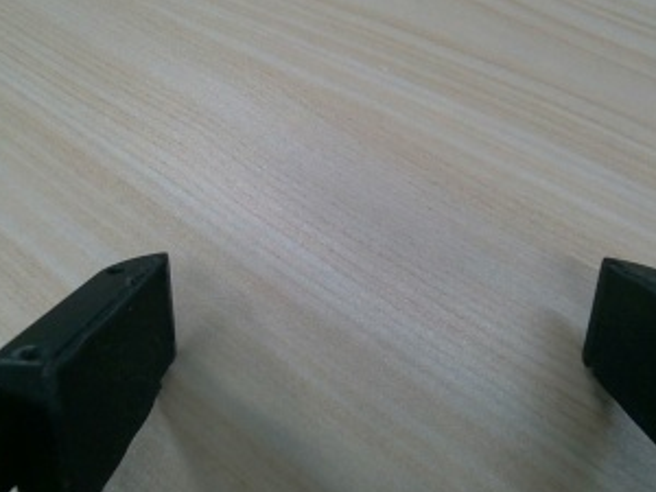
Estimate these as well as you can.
Could you check which is nearer to the camera, pixel (318, 112) or pixel (633, 294)? Answer: Pixel (633, 294), it seems.
How far is pixel (256, 204) from where the picture was taken? (Unit: cm) A rough figure will do. Answer: Somewhere near 12 cm.
Pixel (479, 82) closer than 20 cm to the lens? Answer: yep
